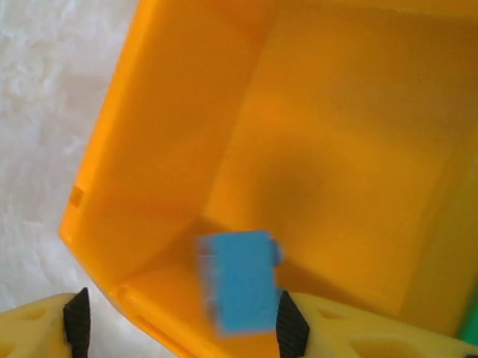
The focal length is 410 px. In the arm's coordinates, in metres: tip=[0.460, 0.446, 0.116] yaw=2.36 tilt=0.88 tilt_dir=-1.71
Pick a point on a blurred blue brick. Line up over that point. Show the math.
Blurred blue brick: pixel (240, 280)
Going straight down, the gripper lands at: (268, 294)
Error right in the picture ≈ -0.009 m
Error up in the picture ≈ 0.004 m
Picture right, in the arm's axes = (cos(yaw), sin(yaw)) = (cos(2.36), sin(2.36)) = (-0.710, 0.704)
Picture up, in the arm's axes = (-sin(yaw), cos(yaw)) = (-0.704, -0.710)
Move = error right × picture right + error up × picture up = -0.009 × (-0.710, 0.704) + 0.004 × (-0.704, -0.710) = (0.004, -0.009) m
Goal = tip + move = (0.460, 0.446) + (0.004, -0.009) = (0.464, 0.437) m
Distance to move = √(0.004² + (-0.009)²) = 0.010 m
Lined up already (within 0.02 m)? 0.010 < 0.02, so yes
